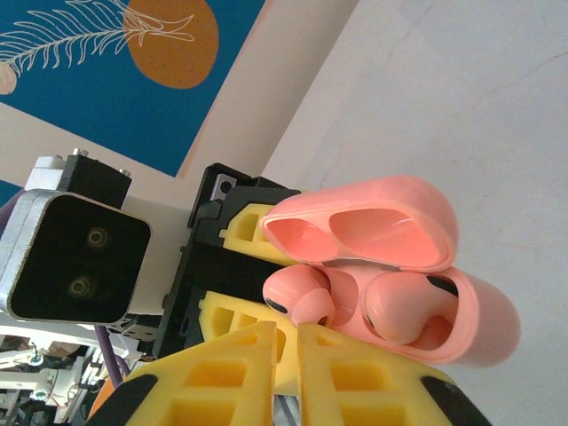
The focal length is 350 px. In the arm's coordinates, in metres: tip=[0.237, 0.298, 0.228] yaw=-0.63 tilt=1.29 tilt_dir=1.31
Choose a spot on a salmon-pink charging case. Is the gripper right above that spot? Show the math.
Salmon-pink charging case: at (393, 222)
Going straight down, the gripper lands: right of the image
Offset right in the image ≈ 0.041 m (measured parallel to the ground, though from here the point appears left of the landing spot)
Offset up in the image ≈ 0.014 m
Image right, in the arm's axes = (cos(yaw), sin(yaw)) = (cos(-0.63), sin(-0.63)) = (0.808, -0.589)
Image up, in the arm's axes = (-sin(yaw), cos(yaw)) = (0.589, 0.808)
Move = offset right · image right + offset up · image up = 0.041 · (0.808, -0.589) + 0.014 · (0.589, 0.808) = (0.041, -0.013) m
Goal = tip + move = (0.237, 0.298) + (0.041, -0.013) = (0.278, 0.285) m
Length of the move = √(0.041² + (-0.013)²) = 0.043 m
Lined up (within 0.02 m)? 0.043 ≥ 0.02, so no
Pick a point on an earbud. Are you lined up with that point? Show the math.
Earbud: at (296, 290)
Going straight down, the gripper lands: right of the image
Offset right in the image ≈ 0.005 m (measured parallel to the ground, though from here the point appears left of the landing spot)
Offset up in the image ≈ 0.011 m
Image right, in the arm's axes = (cos(yaw), sin(yaw)) = (cos(-0.63), sin(-0.63)) = (0.808, -0.589)
Image up, in the arm's axes = (-sin(yaw), cos(yaw)) = (0.589, 0.808)
Move = offset right · image right + offset up · image up = 0.005 · (0.808, -0.589) + 0.011 · (0.589, 0.808) = (0.011, 0.006) m
Goal = tip + move = (0.237, 0.298) + (0.011, 0.006) = (0.248, 0.304) m
Length of the move = √(0.011² + 0.006²) = 0.013 m
Lined up (within 0.02 m)? 0.013 < 0.02, so yes
